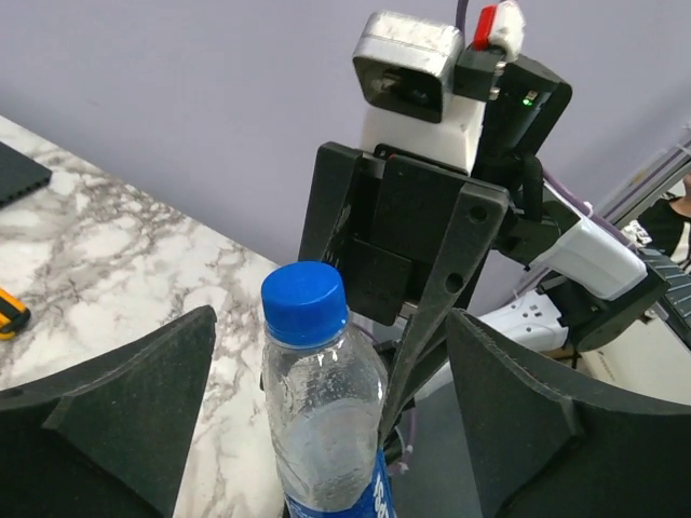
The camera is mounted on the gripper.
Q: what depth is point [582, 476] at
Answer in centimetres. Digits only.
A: 6.4
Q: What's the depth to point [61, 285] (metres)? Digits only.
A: 0.494
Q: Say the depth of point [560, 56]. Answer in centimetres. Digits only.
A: 57.2
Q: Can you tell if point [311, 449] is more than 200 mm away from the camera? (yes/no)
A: No.
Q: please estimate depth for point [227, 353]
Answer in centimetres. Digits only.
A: 56.1
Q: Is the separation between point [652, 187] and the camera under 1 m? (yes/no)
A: Yes.
